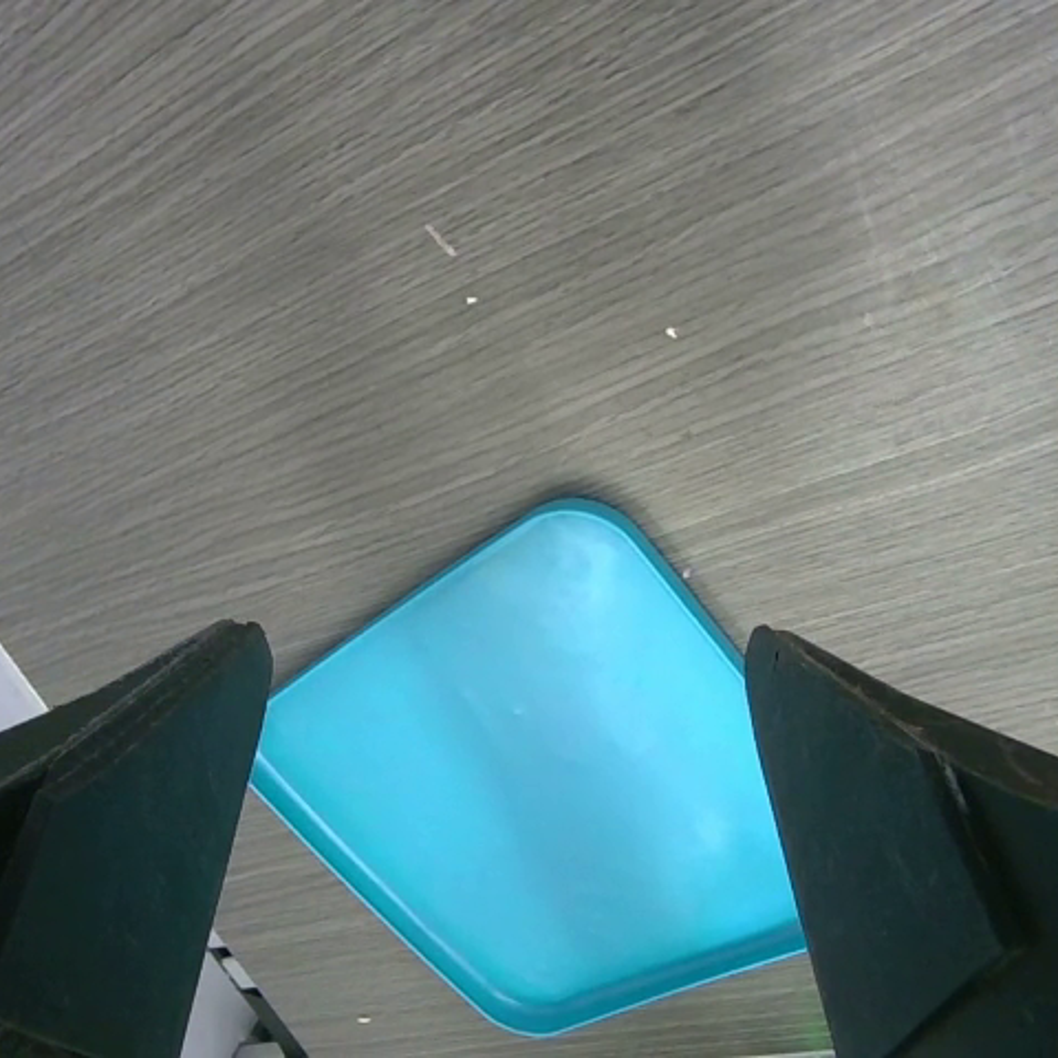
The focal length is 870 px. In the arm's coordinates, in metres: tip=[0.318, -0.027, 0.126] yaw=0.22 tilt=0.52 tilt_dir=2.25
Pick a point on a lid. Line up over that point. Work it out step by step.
Lid: pixel (545, 772)
Spot straight below the gripper: (603, 444)
Error right in the picture: about -0.016 m
Error up in the picture: about -0.123 m
Picture right, in the arm's axes = (cos(yaw), sin(yaw)) = (cos(0.22), sin(0.22)) = (0.976, 0.218)
Picture up, in the arm's axes = (-sin(yaw), cos(yaw)) = (-0.218, 0.976)
Move = error right * picture right + error up * picture up = -0.016 * (0.976, 0.218) + (-0.123) * (-0.218, 0.976) = (0.011, -0.124) m
Target = tip + move = (0.318, -0.027) + (0.011, -0.124) = (0.329, -0.151) m
Length of the move = sqrt(0.011^2 + (-0.124)^2) = 0.124 m
Lined up to begin with (within 0.02 m)? 0.124 >= 0.02, so no
